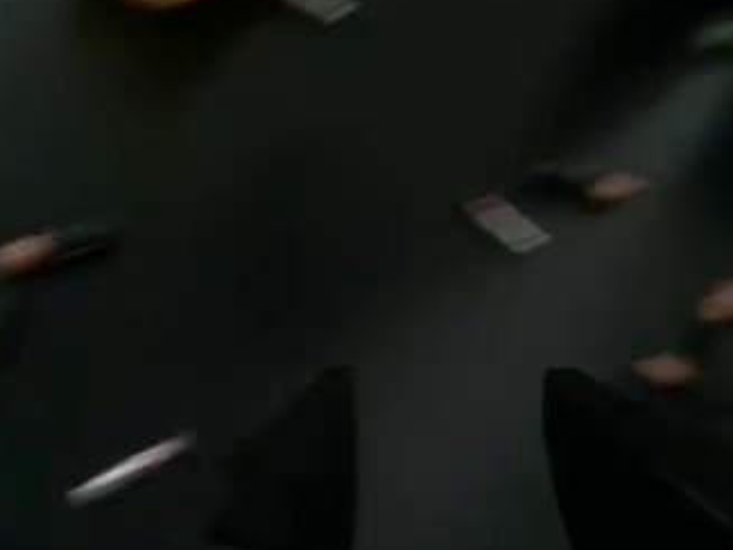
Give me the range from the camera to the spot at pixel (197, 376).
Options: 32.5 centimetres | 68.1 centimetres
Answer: 32.5 centimetres
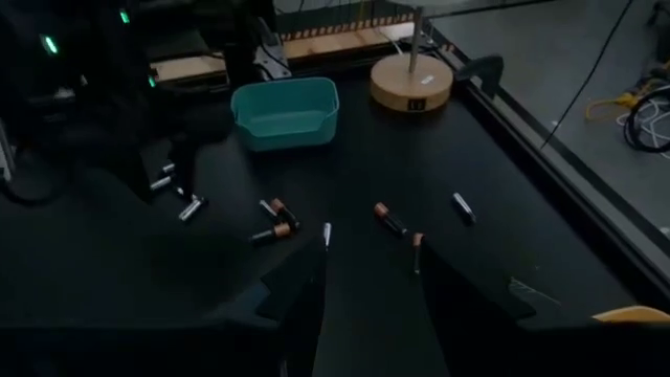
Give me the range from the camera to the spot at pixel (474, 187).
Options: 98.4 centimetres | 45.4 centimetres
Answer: 45.4 centimetres
